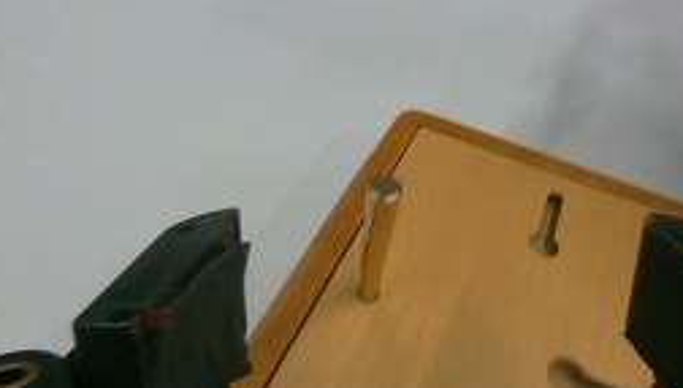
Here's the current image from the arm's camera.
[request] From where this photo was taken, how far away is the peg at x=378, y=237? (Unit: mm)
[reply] 138 millimetres
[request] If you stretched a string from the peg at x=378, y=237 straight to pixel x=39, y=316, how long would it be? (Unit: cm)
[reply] 10.4 centimetres
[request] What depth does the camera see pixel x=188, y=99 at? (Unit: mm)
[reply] 248 millimetres
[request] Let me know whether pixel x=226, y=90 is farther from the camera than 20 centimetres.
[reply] yes
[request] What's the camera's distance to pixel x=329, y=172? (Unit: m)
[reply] 0.223 metres
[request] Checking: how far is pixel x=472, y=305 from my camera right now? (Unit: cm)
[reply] 15.9 centimetres
